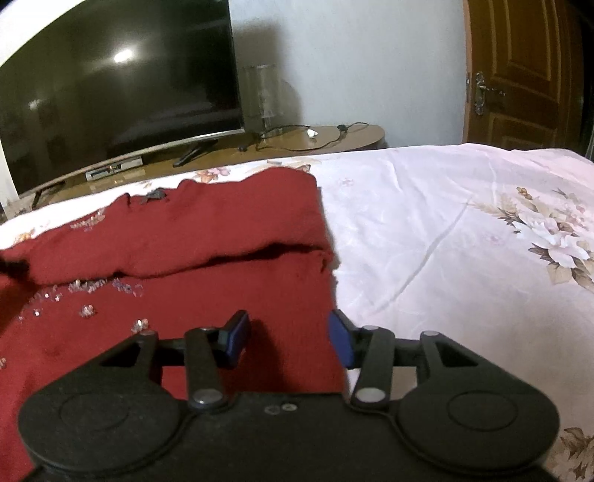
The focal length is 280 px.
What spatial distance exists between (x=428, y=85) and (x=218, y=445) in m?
1.34

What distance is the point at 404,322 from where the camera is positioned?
6.09 inches

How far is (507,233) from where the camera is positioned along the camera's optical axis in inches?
8.73

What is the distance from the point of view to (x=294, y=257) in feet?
0.69

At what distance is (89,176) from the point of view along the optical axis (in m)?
0.85

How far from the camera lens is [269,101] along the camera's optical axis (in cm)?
89.3

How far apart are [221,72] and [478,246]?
84.4 cm

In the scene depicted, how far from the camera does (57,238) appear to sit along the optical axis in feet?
0.98

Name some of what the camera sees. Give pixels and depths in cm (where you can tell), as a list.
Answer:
- large dark TV (119, 74): 64.1 cm
- brown door (520, 74)
- sweater (223, 230): 25.3 cm
- wooden TV bench (297, 143): 83.9 cm

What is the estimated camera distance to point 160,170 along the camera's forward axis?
80.9 centimetres

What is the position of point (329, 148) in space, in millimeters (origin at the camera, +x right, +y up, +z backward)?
(99, 317, -777)

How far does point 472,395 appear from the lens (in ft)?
0.17

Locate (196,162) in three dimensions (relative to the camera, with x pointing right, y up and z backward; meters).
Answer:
(-0.309, 0.295, -0.800)

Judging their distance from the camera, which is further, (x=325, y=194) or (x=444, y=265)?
(x=325, y=194)

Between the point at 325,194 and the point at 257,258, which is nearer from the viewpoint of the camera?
the point at 257,258

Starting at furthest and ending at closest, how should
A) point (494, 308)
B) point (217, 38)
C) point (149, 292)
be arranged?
point (217, 38)
point (149, 292)
point (494, 308)

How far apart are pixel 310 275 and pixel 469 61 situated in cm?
120.2

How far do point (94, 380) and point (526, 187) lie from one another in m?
0.48
